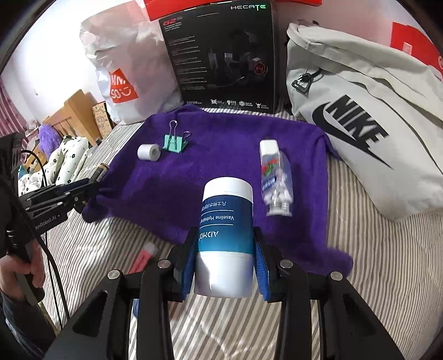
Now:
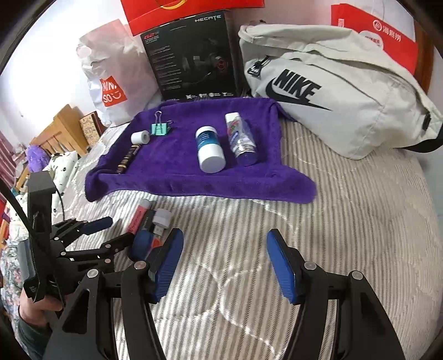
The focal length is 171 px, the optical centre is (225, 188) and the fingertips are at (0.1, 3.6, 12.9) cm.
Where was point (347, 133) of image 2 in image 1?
[400, 198]
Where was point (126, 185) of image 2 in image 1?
[128, 216]
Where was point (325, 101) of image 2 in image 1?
[387, 154]
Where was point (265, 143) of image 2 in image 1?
[305, 188]
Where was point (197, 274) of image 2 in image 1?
[204, 343]
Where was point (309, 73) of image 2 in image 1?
[375, 110]
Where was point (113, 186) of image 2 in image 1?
[114, 212]
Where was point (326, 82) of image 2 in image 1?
[394, 129]
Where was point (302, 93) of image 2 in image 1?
[362, 135]
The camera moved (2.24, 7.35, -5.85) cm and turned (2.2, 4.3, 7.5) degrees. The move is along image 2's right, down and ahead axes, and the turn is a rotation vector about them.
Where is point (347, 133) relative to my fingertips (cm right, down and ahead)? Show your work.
Same point in image 1: (400, 198)
Lens distortion: too large to triangulate
Estimated depth: about 19.8 cm
Right of the camera: about 18.4 cm
Down from the camera: about -8.4 cm
Offset = (right, down, depth) - fingertips = (18.4, -8.4, 19.8) - (0.1, 3.6, 12.9) = (18.3, -12.0, 6.9) cm
Is that point where the fingertips would close? no
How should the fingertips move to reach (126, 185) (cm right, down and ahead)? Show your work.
Same point in image 1: (128, 216)
Lens distortion: too large to triangulate
Estimated depth: about 25.4 cm
Right of the camera: about -16.7 cm
Down from the camera: about -0.6 cm
Offset = (right, down, depth) - fingertips = (-16.7, -0.6, 25.4) - (0.1, 3.6, 12.9) = (-16.8, -4.2, 12.5) cm
Is that point where the fingertips would close? no
